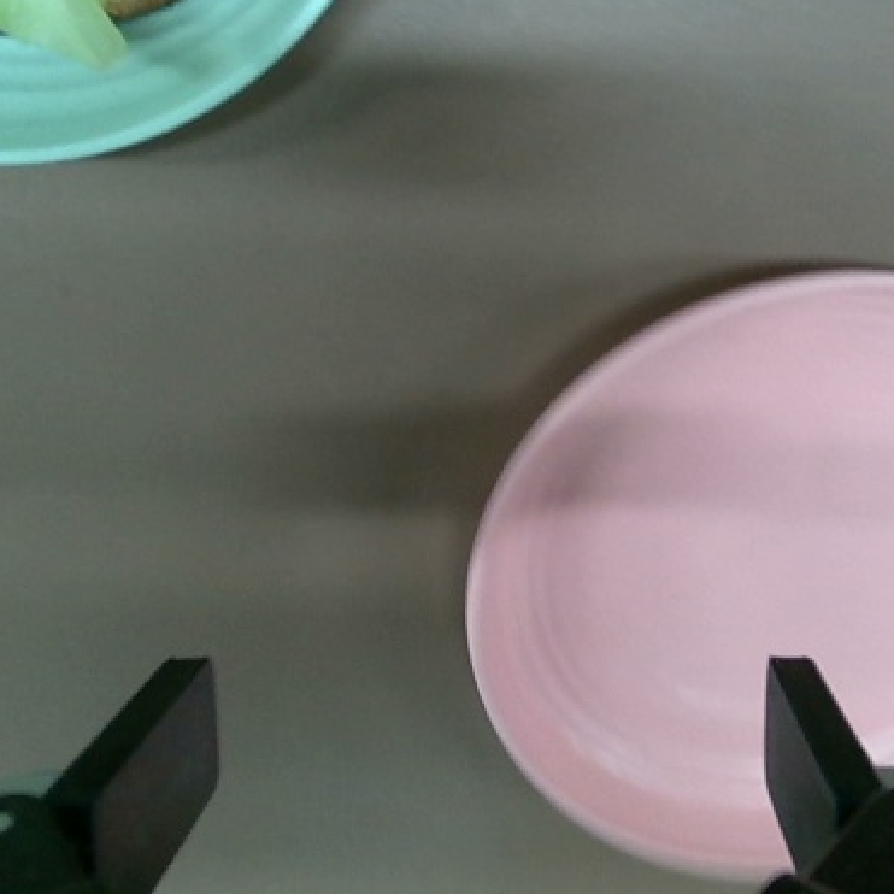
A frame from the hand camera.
vertical offset, wrist-cam image, gripper line to the plate located at (873, 473)
[cm] A rough figure will do. Leave out the unit. Use signs: + is up.
Answer: +1
How far is the plate located at (873, 473) laterally from where the fingertips are? [cm] A rough figure will do. Leave out the unit. Positive means right.
Answer: +10
If the hand keeps moving straight where it points, how far until the fingertips are level with the plate located at (873, 473)? [cm] A rough figure will do. Leave out the unit.
Answer: 11
